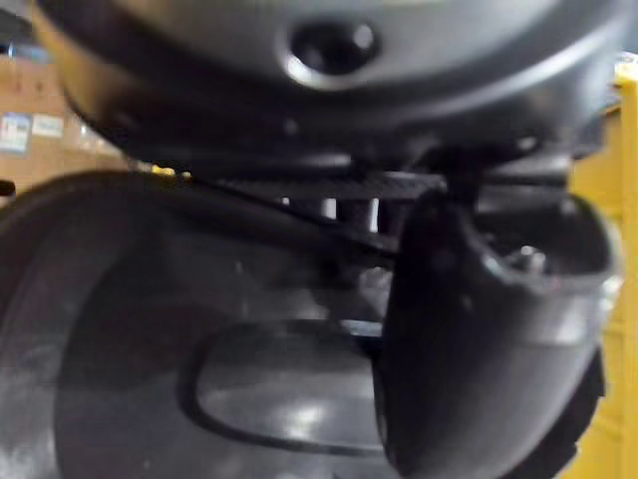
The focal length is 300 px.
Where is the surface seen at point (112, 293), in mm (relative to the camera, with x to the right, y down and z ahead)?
(-56, 10, 75)

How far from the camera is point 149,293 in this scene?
0.076 meters

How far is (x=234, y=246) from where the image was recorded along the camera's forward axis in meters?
0.078

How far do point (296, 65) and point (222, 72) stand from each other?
1.1 cm

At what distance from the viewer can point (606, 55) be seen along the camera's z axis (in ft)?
0.129

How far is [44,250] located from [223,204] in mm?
41

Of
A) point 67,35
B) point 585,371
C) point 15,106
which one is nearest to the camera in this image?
point 67,35

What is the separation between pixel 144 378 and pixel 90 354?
0.048 feet

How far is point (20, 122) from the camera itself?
477 millimetres

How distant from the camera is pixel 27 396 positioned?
0.224 ft

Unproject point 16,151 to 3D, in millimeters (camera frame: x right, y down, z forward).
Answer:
(-524, -172, 480)

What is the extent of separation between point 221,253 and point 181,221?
1.2 cm

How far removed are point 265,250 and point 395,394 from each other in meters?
0.047

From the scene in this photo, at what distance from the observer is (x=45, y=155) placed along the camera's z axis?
0.486m

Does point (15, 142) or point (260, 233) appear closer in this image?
point (260, 233)

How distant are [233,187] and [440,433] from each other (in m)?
0.066

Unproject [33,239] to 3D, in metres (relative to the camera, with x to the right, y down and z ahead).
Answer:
(-0.066, -0.004, 0.065)

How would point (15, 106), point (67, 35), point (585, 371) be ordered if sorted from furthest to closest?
point (15, 106), point (585, 371), point (67, 35)

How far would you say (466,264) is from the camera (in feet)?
0.154

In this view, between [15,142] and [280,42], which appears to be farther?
[15,142]

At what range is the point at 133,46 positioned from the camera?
4.1 cm

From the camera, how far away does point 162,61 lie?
0.042m
